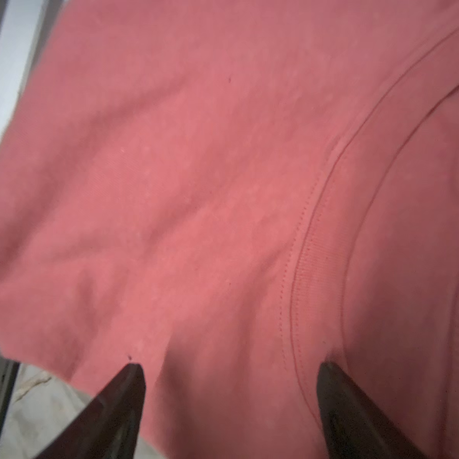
I need to line up with the pink t-shirt at (226, 221). How far sideways in cm? Leave out the unit. Use signs: + is right.

-0.4

How far must I push the gripper forward so the fingertips line up with the pink t-shirt at (226, 221) in cm? Leave out the unit.

3.7

in my own camera frame should I move up or down so I'm pointing straight at the pink t-shirt at (226, 221)

up

